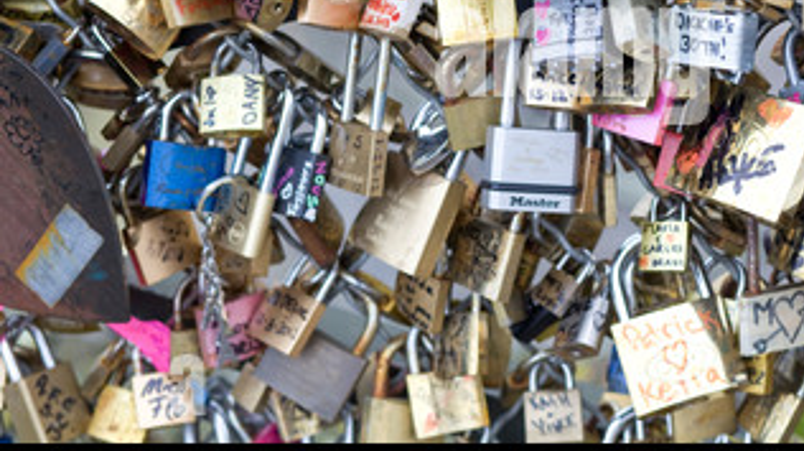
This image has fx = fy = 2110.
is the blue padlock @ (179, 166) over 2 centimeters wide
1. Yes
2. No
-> 1. Yes
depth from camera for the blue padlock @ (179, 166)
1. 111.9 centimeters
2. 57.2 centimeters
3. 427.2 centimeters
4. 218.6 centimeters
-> 1. 111.9 centimeters
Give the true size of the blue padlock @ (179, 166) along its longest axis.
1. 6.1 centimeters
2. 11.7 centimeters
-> 1. 6.1 centimeters
